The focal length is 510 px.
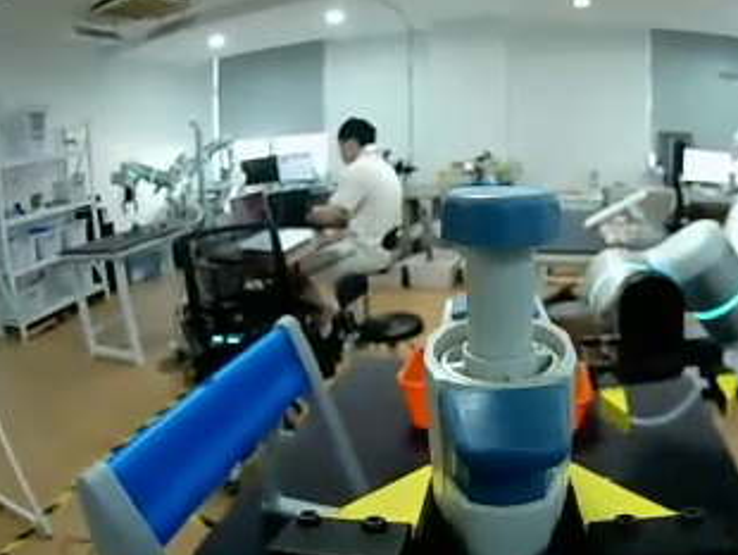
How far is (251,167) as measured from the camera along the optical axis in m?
5.977

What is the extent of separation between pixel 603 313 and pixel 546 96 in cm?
500.4

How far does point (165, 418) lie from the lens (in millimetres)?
344

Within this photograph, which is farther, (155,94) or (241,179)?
(155,94)

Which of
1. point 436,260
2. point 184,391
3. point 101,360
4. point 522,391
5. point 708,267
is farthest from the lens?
point 436,260

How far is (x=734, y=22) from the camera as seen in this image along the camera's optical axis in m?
3.545

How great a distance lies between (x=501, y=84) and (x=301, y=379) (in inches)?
201.98

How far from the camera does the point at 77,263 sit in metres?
2.923

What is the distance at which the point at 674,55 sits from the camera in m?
4.326

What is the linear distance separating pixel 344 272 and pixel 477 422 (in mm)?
2687

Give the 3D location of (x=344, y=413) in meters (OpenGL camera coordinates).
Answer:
(-0.049, -0.232, -0.857)

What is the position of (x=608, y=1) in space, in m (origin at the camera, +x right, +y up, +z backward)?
(1.981, 2.512, -3.653)

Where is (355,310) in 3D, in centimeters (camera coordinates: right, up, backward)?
(-8.9, -21.9, -335.2)

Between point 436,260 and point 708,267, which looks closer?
point 708,267

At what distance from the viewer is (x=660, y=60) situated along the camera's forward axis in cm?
439.5

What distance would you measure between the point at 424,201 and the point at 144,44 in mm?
3274

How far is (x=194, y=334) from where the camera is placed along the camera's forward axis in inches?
65.93

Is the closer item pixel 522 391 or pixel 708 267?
pixel 522 391

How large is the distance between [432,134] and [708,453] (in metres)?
5.095

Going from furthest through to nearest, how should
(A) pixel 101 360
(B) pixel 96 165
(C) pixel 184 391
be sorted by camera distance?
(B) pixel 96 165 → (A) pixel 101 360 → (C) pixel 184 391

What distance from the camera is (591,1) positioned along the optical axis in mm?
3733

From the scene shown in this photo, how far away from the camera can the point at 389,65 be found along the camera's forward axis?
5.464m
